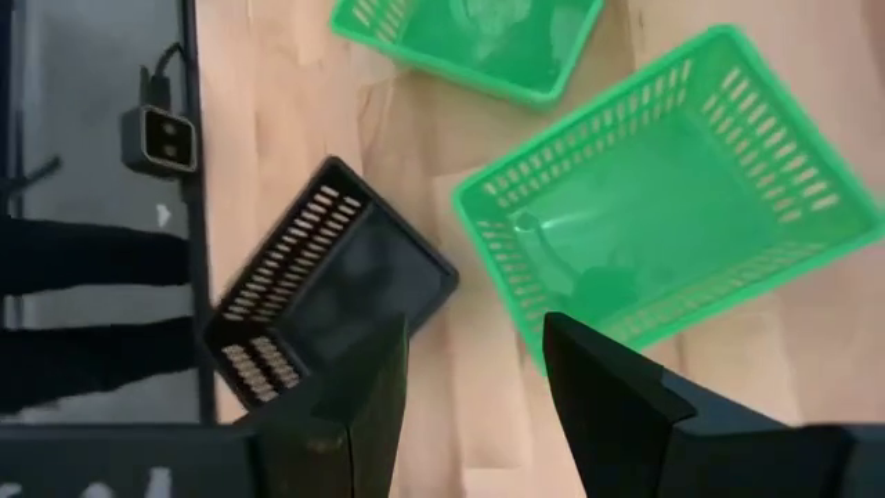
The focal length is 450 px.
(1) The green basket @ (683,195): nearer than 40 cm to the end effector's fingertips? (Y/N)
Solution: Y.
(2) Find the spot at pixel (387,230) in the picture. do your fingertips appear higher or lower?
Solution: Lower.
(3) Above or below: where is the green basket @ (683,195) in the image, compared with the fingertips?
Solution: Above.
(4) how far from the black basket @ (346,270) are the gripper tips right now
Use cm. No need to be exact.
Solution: 23 cm.
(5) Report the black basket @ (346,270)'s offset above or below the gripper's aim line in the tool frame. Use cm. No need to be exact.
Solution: 7 cm down.
